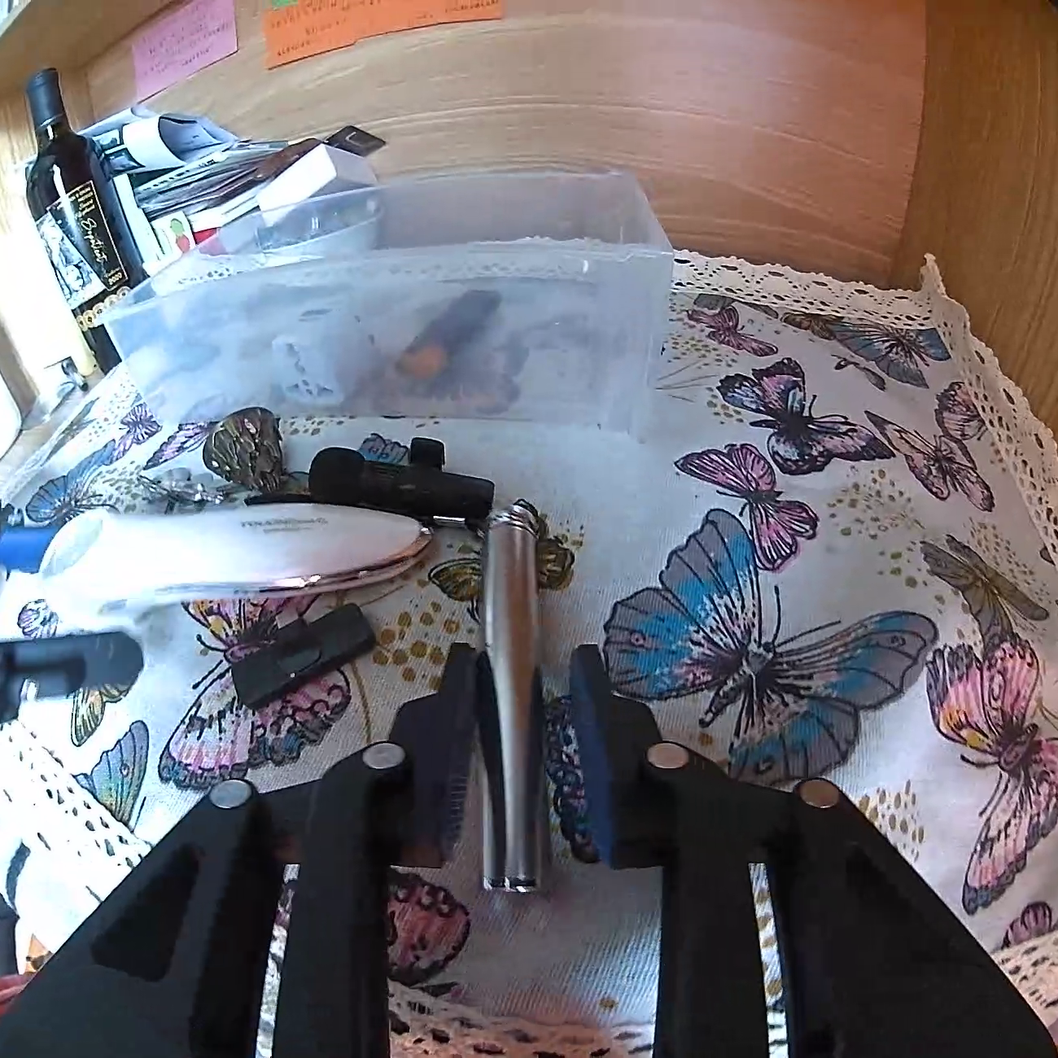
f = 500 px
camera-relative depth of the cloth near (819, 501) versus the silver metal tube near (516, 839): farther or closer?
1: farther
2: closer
1: farther

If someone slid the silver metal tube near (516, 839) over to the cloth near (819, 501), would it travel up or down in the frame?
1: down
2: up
2: up

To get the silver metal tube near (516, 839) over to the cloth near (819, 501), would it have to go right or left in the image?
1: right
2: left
1: right

